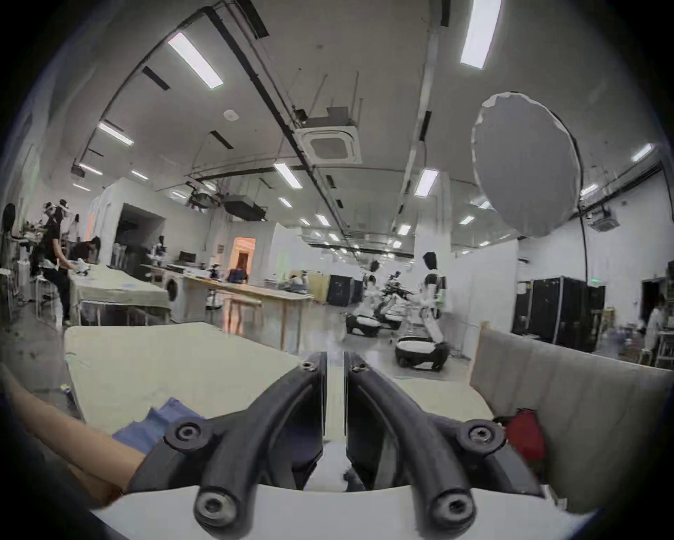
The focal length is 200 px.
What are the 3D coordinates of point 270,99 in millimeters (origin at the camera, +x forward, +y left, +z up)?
(2328, 1087, 2771)

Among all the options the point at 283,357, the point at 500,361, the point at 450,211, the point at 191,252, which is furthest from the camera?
the point at 191,252

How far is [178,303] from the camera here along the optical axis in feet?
7.432

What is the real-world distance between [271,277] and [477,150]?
23.760ft

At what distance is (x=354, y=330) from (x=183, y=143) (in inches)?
335.26

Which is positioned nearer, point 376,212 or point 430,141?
point 430,141

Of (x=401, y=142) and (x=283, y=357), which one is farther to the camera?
(x=401, y=142)

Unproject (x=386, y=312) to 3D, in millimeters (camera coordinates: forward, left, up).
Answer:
(4963, -1279, -1094)

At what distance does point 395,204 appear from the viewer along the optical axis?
8.172 meters

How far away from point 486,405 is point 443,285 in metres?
1.899

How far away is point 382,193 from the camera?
25.150ft

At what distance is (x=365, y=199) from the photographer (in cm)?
844.0

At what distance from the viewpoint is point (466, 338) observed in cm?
262.5

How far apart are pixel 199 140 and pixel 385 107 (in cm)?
617.3

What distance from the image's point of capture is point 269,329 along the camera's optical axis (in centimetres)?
335.8

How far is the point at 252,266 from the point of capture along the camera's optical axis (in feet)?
23.875

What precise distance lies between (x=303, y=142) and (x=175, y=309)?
11.061 ft

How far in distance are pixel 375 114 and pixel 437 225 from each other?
3.703 meters

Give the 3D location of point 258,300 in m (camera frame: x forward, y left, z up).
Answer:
(3.255, 1.361, -0.528)

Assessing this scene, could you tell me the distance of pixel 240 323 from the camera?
129.99 inches

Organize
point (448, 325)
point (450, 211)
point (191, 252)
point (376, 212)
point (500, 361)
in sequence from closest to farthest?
point (500, 361), point (448, 325), point (450, 211), point (191, 252), point (376, 212)

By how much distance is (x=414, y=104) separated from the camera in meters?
3.236

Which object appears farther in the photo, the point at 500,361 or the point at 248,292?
the point at 248,292
